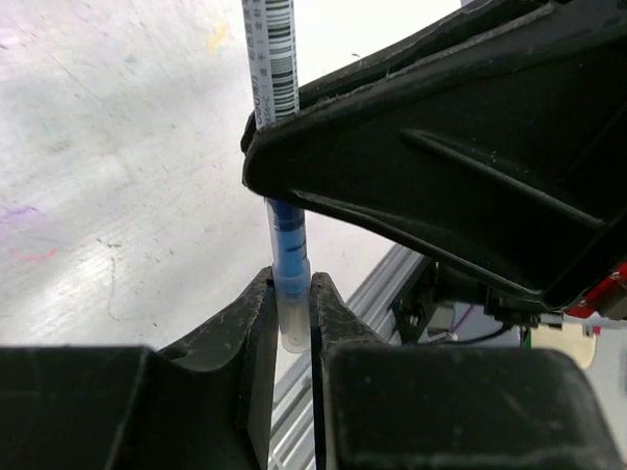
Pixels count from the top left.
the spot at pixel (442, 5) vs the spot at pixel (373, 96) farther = spot at pixel (442, 5)
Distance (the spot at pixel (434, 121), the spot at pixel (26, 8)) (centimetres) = 19.1
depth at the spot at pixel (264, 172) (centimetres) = 9.0
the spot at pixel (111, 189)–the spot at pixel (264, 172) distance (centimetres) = 15.0
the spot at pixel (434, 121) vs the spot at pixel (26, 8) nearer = spot at pixel (434, 121)
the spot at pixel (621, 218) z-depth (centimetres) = 8.6
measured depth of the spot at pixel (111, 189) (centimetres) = 20.7
